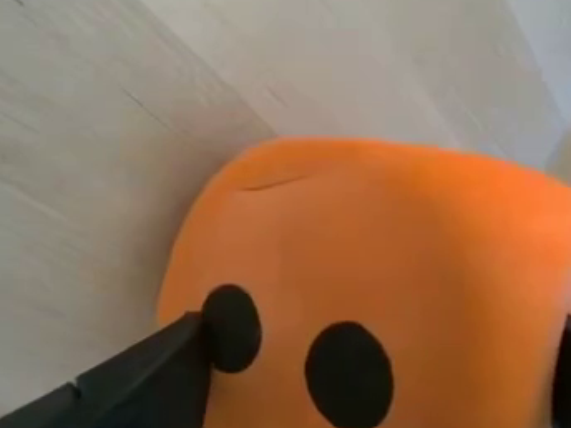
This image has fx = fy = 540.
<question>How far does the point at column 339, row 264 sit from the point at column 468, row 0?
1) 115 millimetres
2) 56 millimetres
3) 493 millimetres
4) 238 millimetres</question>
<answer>1</answer>
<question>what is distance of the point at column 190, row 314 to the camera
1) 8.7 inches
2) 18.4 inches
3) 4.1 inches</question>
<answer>3</answer>
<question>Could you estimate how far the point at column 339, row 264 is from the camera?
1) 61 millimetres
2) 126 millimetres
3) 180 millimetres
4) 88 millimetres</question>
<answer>4</answer>
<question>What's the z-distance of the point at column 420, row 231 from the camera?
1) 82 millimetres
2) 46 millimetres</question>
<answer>1</answer>
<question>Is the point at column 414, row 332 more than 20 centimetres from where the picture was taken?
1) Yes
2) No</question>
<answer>2</answer>
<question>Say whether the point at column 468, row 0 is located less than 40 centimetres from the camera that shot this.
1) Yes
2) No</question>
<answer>1</answer>
